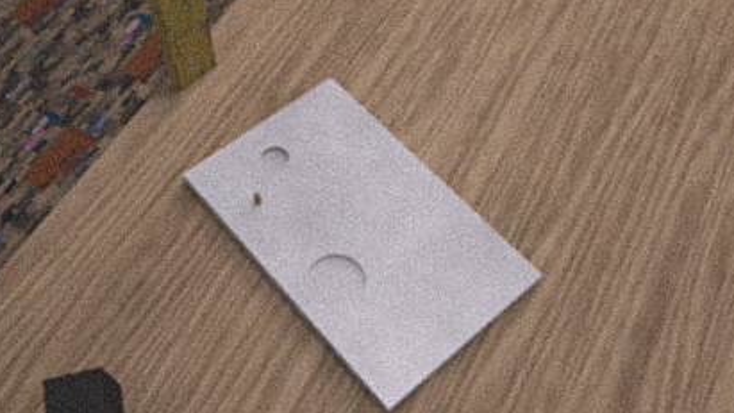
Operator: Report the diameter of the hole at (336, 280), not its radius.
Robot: about 3 centimeters
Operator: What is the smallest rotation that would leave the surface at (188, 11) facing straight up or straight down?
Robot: about 90°
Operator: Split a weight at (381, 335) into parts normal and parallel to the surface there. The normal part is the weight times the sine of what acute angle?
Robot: about 90°
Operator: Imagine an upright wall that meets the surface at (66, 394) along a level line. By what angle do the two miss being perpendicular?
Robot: about 0°
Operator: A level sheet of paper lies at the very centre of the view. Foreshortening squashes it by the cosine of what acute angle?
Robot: about 30°
